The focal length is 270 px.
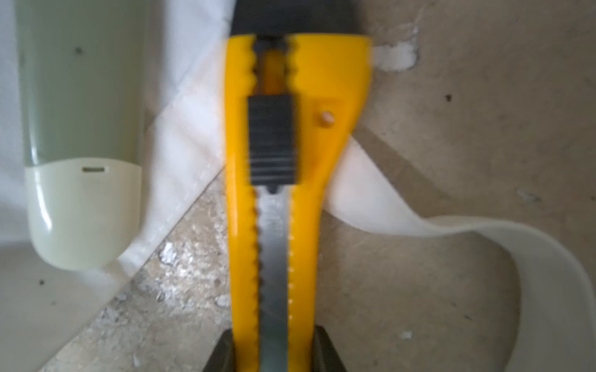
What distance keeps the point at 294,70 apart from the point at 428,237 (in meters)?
0.069

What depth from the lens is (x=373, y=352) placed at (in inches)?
3.91

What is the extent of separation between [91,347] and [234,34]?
11.6 cm

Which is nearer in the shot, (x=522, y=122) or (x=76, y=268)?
(x=76, y=268)

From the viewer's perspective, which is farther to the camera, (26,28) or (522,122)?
(522,122)

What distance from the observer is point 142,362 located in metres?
0.094

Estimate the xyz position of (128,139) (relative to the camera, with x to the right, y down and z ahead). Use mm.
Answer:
(-52, -13, 77)

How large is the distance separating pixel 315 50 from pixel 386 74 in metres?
0.031

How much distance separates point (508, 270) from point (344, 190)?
63 mm

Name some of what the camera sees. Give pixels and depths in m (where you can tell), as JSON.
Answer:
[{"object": "grey-green cutter", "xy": [80, 120], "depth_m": 0.069}, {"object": "white strap", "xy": [563, 305]}, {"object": "art knife", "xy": [274, 202], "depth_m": 0.078}]

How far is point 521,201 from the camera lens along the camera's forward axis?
0.325 feet

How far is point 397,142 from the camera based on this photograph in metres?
0.095

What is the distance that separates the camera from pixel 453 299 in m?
0.100

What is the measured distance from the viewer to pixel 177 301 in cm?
9.4

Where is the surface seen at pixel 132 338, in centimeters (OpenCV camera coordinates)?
(-6.3, 5.4, 9.4)

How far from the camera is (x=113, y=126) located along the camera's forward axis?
74mm

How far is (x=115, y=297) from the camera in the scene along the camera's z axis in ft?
0.303
